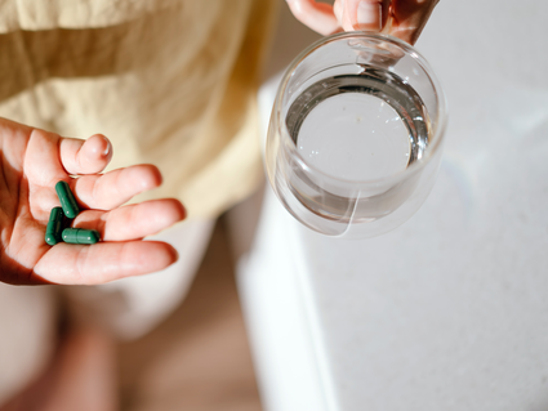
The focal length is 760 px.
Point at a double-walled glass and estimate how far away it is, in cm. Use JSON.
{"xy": [356, 135], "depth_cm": 37.2}
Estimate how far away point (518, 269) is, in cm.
47.6
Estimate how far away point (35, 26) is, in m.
0.421
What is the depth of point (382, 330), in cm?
47.1
